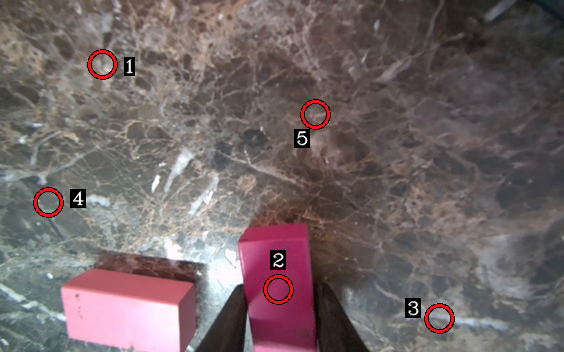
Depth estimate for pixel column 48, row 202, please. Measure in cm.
10 cm
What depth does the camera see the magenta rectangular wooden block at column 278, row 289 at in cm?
8 cm
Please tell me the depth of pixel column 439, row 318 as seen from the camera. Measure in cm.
9 cm
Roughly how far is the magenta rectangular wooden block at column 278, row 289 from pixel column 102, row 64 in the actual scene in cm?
12 cm
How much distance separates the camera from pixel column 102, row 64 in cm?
9 cm
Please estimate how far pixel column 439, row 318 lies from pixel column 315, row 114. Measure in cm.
10 cm
